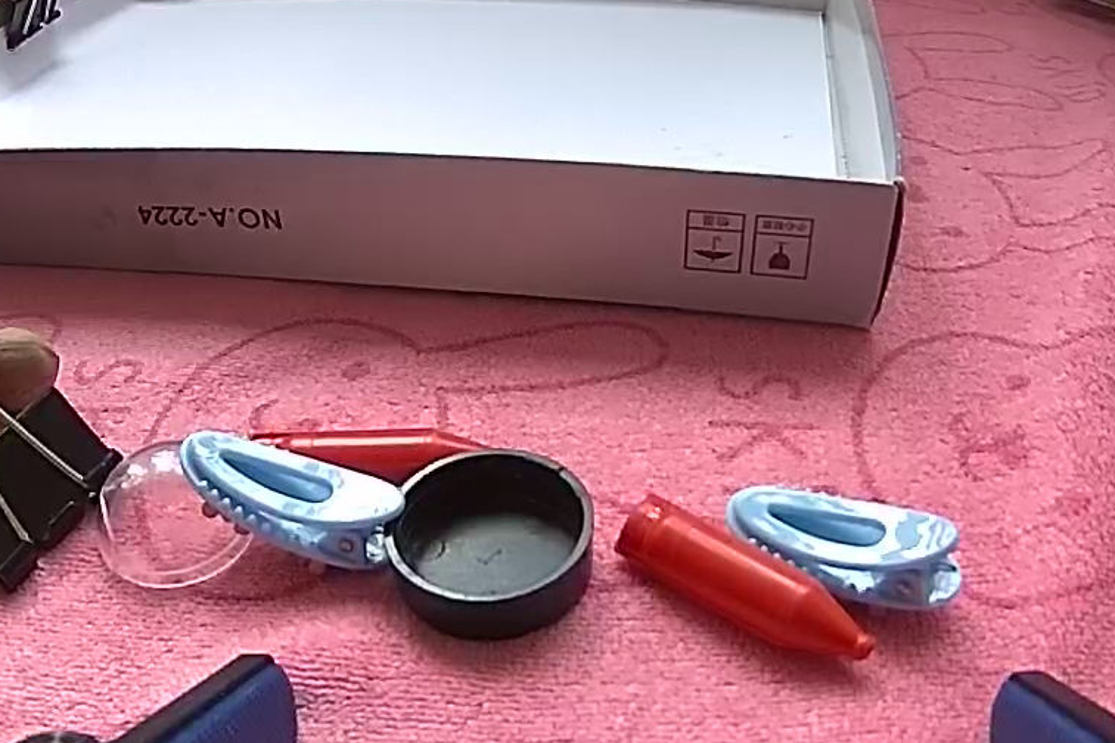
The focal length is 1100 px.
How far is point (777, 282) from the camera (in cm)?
23.3
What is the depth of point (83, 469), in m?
0.185
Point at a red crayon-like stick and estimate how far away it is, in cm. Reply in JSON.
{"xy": [677, 546], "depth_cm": 17.6}
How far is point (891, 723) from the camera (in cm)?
16.0
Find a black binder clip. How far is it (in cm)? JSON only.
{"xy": [21, 485], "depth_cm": 17.6}
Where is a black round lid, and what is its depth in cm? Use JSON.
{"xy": [488, 546], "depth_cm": 18.1}
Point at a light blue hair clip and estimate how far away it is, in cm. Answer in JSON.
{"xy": [866, 552], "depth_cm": 17.0}
